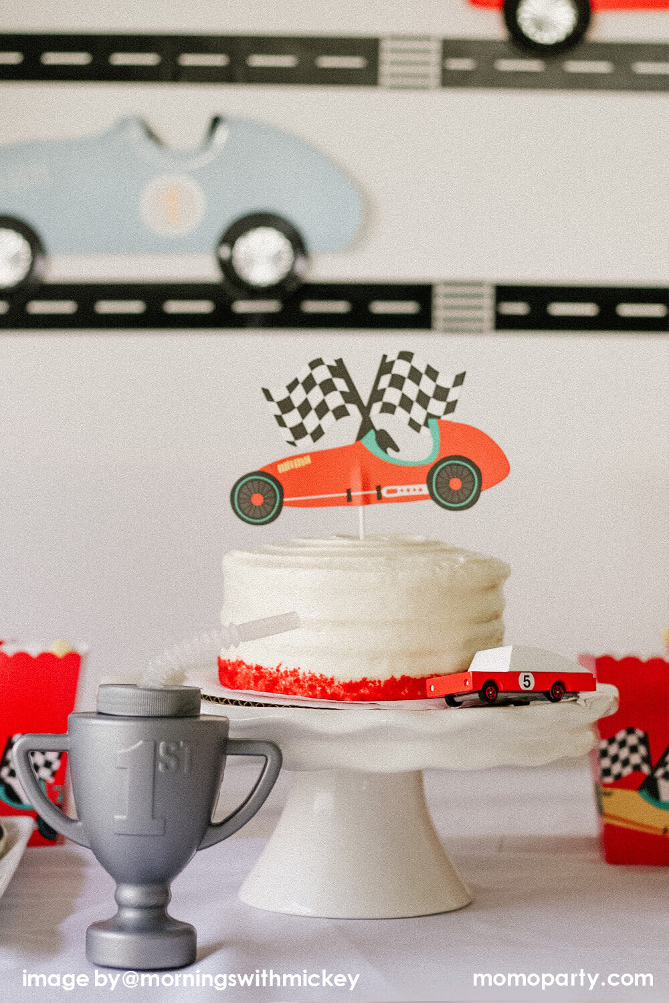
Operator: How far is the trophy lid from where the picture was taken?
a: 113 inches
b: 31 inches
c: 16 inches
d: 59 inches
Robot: b
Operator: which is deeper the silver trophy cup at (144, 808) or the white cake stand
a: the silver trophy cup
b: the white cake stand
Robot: b
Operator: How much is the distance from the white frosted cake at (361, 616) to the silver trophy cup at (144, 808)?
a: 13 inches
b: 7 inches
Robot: b
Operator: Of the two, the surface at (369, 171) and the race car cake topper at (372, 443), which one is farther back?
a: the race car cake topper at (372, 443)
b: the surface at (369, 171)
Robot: b
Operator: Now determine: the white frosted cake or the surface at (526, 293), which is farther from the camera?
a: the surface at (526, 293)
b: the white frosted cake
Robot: a
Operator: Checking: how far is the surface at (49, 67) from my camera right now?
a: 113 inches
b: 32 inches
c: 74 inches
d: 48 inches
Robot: d
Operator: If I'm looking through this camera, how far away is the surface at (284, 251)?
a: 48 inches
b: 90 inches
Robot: a
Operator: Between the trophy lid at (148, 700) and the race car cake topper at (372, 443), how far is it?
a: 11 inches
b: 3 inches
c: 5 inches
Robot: a
